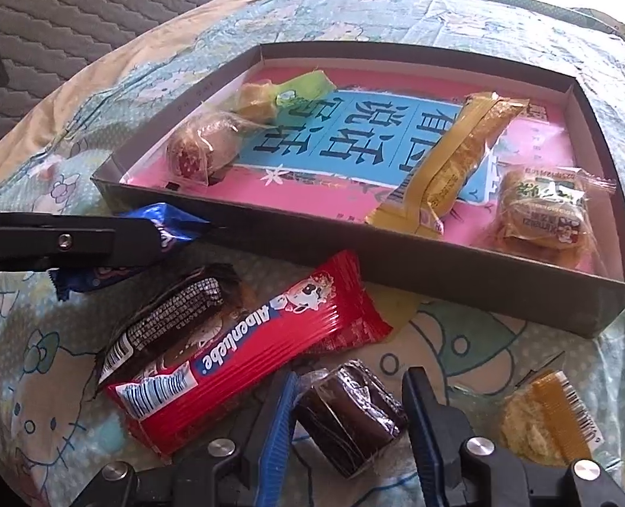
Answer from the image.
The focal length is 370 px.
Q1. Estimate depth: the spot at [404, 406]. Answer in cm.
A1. The spot at [404, 406] sits about 10.0 centimetres away.

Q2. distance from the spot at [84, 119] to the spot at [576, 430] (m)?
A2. It's about 0.493 metres.

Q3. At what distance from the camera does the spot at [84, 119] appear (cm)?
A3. The spot at [84, 119] sits about 34.7 centimetres away.

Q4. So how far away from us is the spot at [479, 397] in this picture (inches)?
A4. 4.7 inches.

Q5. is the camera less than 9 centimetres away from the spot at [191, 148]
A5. no

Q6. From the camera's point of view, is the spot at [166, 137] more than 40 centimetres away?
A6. no

